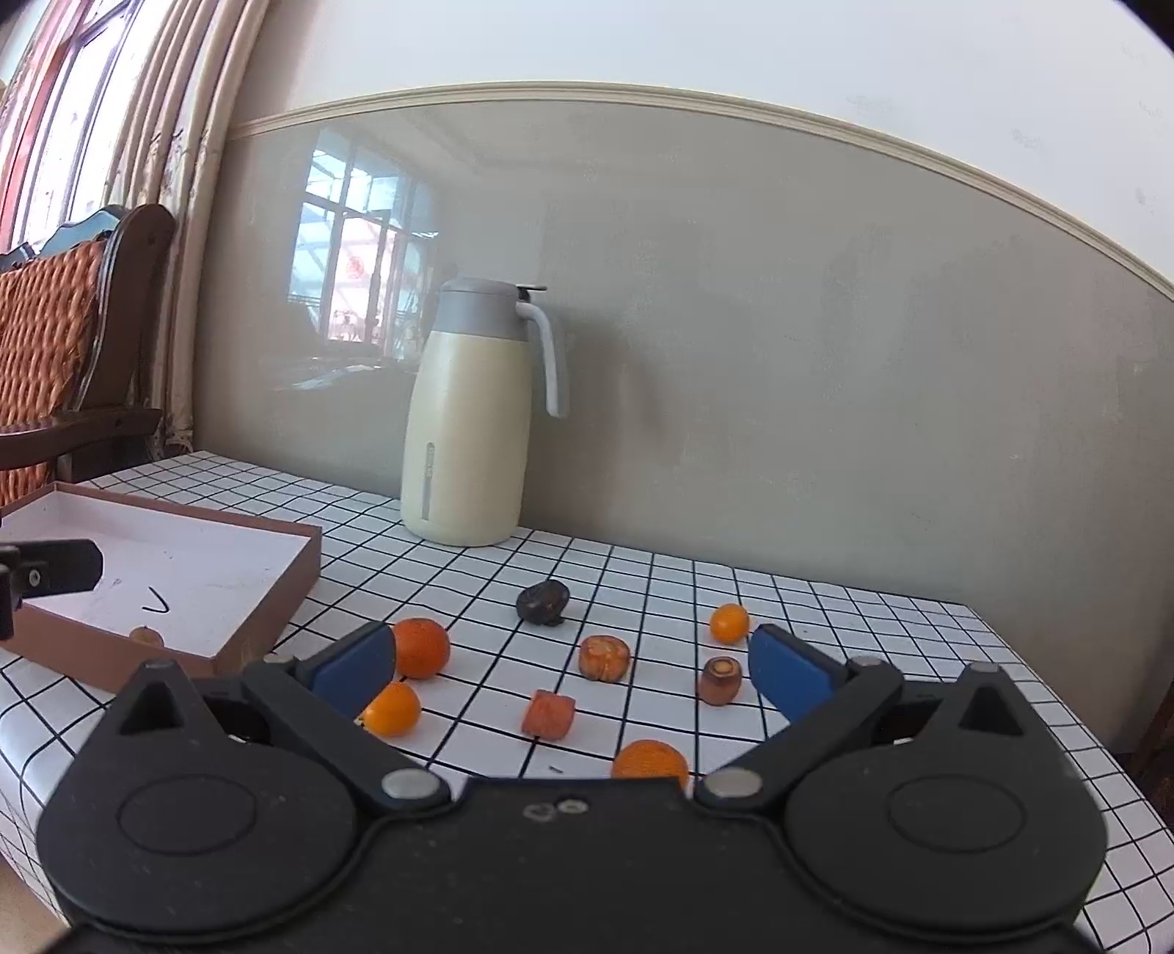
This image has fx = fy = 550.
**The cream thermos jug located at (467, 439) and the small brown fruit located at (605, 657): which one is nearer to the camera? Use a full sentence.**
In the depth comparison of the cream thermos jug located at (467, 439) and the small brown fruit located at (605, 657), the closer one is the small brown fruit.

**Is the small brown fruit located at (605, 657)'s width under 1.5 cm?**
No.

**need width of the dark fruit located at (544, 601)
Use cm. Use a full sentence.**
The true width of the dark fruit located at (544, 601) is 3.7 cm.

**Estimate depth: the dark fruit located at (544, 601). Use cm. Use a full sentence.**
The depth of the dark fruit located at (544, 601) is 41.6 cm.

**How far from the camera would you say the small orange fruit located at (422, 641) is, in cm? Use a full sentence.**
In camera coordinates, the small orange fruit located at (422, 641) has a depth of 32.1 cm.

